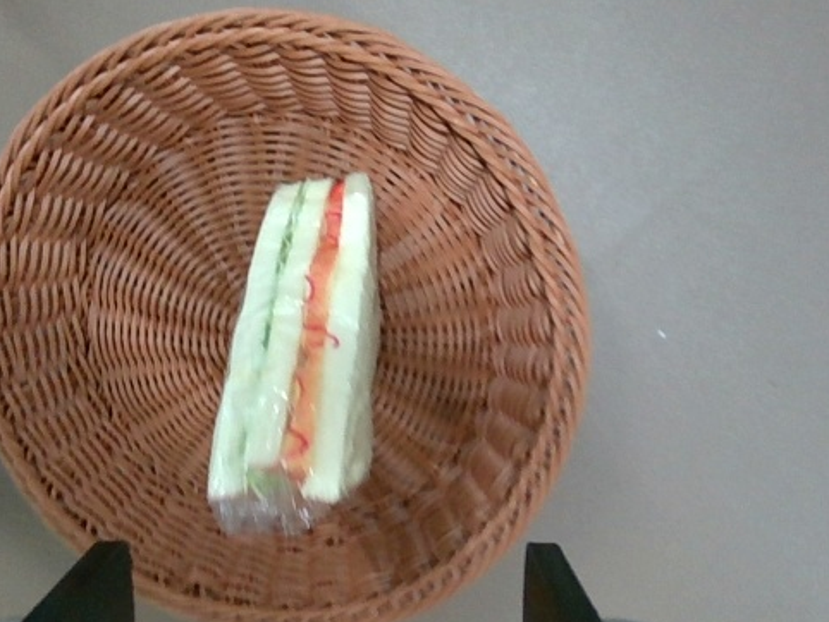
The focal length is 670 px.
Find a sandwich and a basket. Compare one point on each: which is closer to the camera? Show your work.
Sandwich: pixel (300, 354), depth ~ 25.3 cm
Basket: pixel (138, 176), depth ~ 33.8 cm
Compare the depths: 25.3 < 33.8
Closer: sandwich
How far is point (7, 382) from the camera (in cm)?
33.2
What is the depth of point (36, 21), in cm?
33.8
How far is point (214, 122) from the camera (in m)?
0.327
